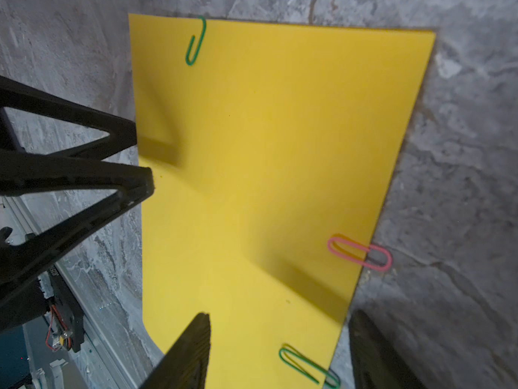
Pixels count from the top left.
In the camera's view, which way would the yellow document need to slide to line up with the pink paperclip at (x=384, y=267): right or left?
right
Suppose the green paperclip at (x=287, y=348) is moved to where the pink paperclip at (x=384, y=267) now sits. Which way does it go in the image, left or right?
right
